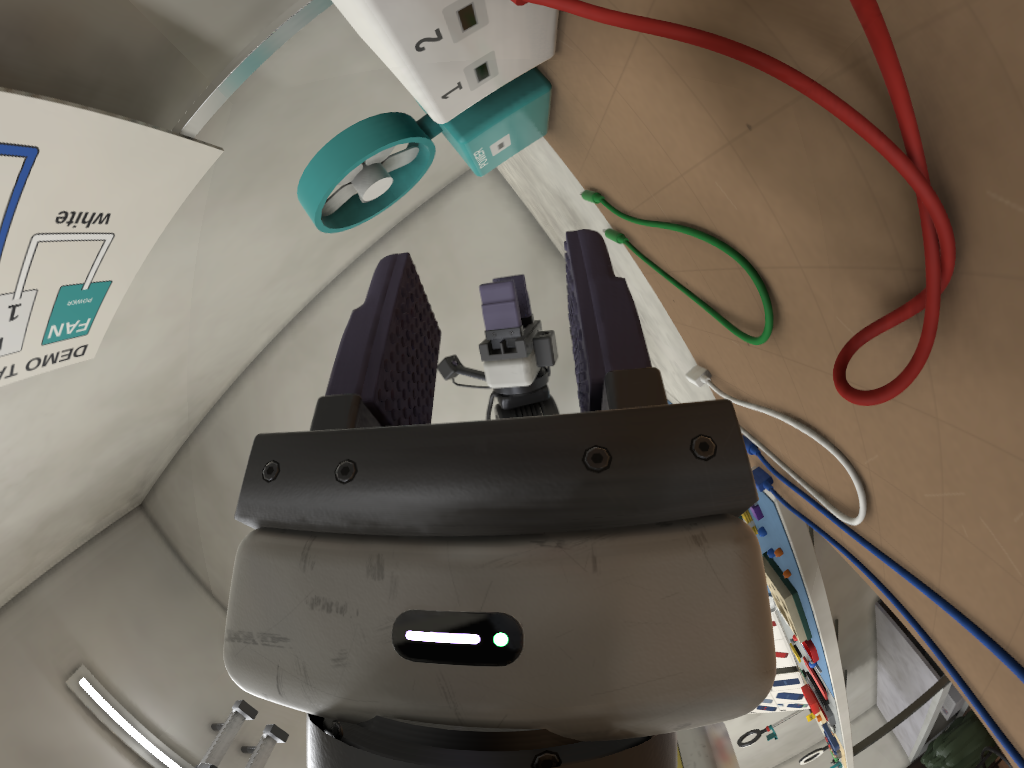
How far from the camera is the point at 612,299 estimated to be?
9.1cm

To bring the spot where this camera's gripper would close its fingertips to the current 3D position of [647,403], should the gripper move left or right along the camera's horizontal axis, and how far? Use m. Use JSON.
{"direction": "right", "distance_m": 0.030}

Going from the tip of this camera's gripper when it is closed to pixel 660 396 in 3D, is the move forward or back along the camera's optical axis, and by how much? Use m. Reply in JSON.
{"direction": "back", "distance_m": 0.054}

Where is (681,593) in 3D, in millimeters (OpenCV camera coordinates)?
(23, 29, 49)

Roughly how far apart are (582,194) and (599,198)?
0.033 meters

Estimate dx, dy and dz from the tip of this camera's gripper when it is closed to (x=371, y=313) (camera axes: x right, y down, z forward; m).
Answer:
(-0.031, 0.013, -0.028)

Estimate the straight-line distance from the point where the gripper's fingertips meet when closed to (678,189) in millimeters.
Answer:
113

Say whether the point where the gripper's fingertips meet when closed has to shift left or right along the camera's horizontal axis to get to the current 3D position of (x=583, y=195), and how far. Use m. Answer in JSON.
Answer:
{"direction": "right", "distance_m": 0.063}

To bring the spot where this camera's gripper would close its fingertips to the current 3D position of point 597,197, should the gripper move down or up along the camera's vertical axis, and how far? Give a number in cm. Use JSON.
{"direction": "up", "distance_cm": 11.0}

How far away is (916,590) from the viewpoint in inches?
4.50

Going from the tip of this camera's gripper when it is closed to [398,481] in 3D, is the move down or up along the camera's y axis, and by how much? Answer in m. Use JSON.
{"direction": "down", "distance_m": 0.047}

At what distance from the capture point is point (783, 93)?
0.071 metres

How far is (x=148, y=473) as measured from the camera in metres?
0.938

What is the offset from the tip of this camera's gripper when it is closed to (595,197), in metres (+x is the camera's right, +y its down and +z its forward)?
(0.069, -0.111, 0.161)

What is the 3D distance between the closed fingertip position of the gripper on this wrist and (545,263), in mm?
770

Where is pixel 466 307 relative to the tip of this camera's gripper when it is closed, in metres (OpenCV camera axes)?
(-0.095, -0.137, 0.763)

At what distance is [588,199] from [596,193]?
0.037 feet

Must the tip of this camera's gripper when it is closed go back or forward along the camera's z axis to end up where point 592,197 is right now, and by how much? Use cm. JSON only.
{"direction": "forward", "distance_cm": 16.4}

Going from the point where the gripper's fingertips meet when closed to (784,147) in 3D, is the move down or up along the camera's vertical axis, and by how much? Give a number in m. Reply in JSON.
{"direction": "up", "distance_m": 0.037}
